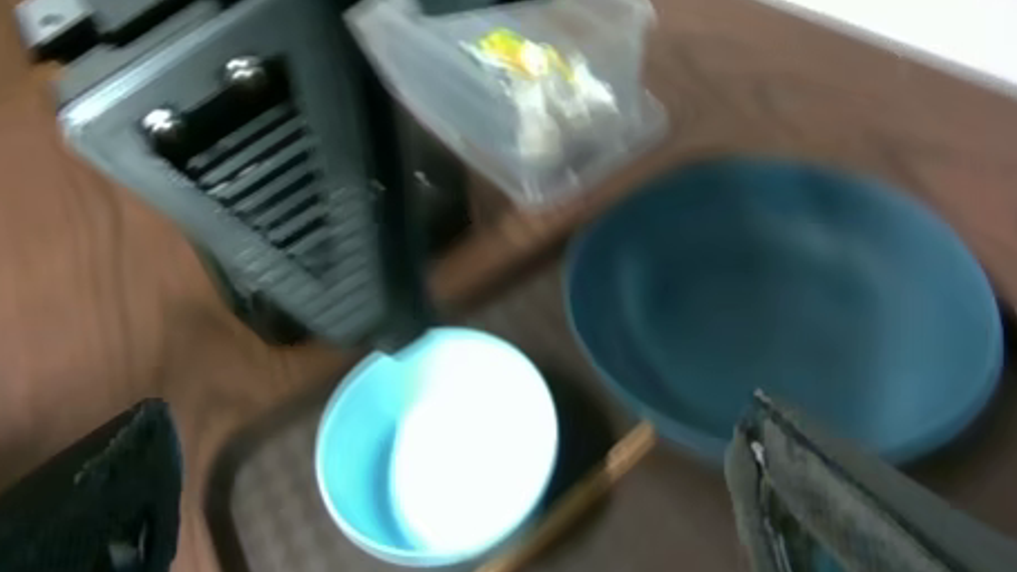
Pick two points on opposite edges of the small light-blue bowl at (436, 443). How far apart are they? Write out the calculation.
Physical size ~ 12.1 cm
Edge pixels: (322, 497), (553, 402)
Apparent size = sqrt((553 - 322)**2 + (497 - 402)**2) = 250 px
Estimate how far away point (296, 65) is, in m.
0.155
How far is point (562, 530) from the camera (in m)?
0.352
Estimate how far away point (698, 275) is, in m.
0.435
